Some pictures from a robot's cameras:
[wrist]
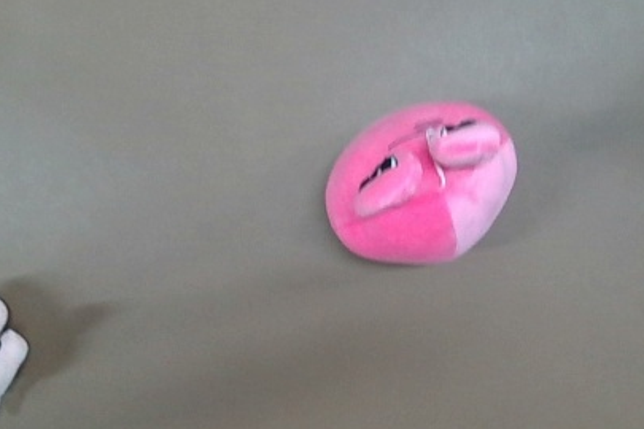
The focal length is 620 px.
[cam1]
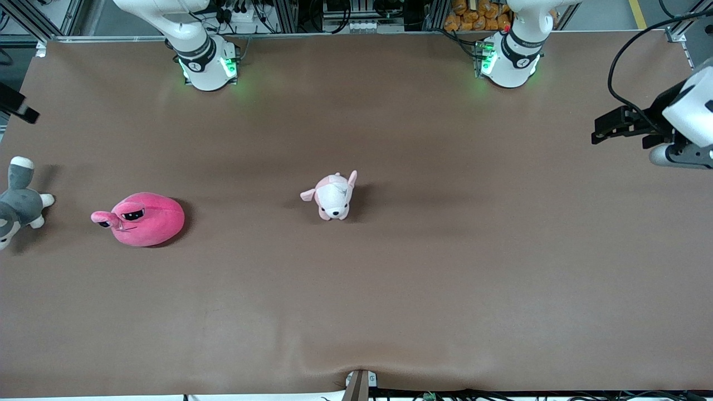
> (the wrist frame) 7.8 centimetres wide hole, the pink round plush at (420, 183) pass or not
nope
